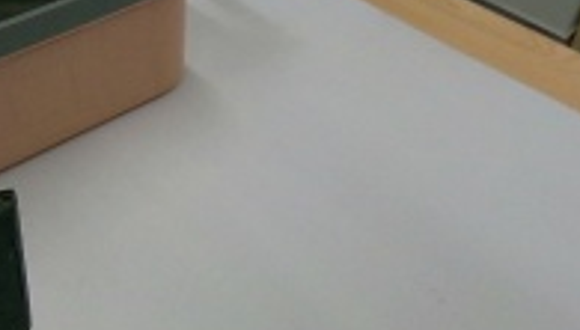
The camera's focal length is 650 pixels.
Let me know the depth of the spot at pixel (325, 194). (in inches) In camera coordinates, the spot at pixel (325, 194) has a depth of 13.3 in.
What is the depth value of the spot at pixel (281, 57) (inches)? The camera is separated from the spot at pixel (281, 57) by 16.8 in.
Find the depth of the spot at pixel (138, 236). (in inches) From where the picture was taken, the spot at pixel (138, 236) is about 12.2 in away.
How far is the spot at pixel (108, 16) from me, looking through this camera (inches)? The depth at the spot at pixel (108, 16) is 12.4 in.
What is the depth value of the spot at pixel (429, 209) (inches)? In camera coordinates, the spot at pixel (429, 209) has a depth of 13.3 in.
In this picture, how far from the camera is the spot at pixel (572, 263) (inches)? The z-distance from the camera to the spot at pixel (572, 263) is 12.5 in.
